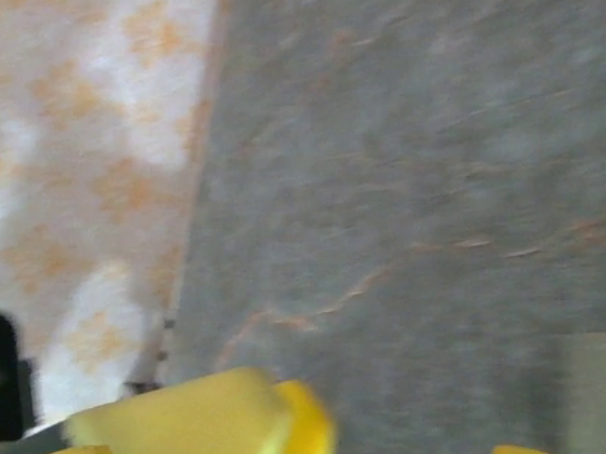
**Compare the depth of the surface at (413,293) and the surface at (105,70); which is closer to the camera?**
the surface at (413,293)

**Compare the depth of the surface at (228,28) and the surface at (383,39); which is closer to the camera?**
the surface at (383,39)

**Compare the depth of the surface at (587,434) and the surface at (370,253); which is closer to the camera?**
the surface at (587,434)

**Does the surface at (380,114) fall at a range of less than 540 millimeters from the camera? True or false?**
true

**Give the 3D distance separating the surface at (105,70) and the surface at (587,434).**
464 millimeters

